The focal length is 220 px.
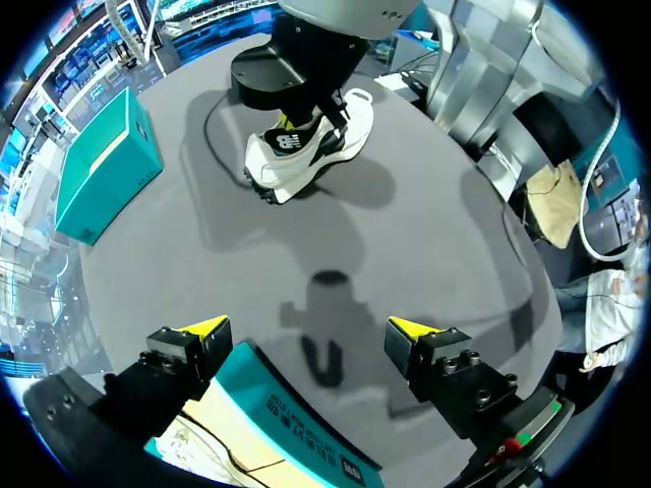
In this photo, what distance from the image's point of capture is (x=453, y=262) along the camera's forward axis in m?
0.33

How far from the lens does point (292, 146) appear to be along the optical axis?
290 millimetres

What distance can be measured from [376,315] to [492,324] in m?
0.26

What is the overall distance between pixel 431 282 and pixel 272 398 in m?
0.30

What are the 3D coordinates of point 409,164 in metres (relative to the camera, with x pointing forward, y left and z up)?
(0.385, -0.182, 0.159)

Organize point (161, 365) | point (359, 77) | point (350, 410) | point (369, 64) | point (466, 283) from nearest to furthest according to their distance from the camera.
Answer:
point (161, 365), point (350, 410), point (466, 283), point (359, 77), point (369, 64)

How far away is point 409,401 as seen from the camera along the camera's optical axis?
26.5 centimetres

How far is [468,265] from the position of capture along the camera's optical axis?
1.085 feet

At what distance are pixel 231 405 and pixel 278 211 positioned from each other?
288 millimetres

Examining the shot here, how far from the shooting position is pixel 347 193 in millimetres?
363

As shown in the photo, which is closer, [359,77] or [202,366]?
[202,366]

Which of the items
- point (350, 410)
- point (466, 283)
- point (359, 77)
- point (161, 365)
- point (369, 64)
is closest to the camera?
point (161, 365)

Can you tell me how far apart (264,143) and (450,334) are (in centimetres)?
29.7

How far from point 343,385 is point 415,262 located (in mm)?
229

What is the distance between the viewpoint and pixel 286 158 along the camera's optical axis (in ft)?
0.93

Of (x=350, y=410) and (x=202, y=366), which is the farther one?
(x=350, y=410)

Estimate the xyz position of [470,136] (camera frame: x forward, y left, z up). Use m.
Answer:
(0.617, -0.600, 0.422)

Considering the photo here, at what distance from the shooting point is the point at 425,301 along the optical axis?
0.31 metres

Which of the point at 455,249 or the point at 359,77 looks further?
the point at 359,77

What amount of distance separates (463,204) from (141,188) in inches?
27.78

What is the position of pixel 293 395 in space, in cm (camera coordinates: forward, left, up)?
(26.9, 3.9, -23.5)

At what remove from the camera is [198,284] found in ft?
1.03

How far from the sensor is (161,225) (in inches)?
13.38
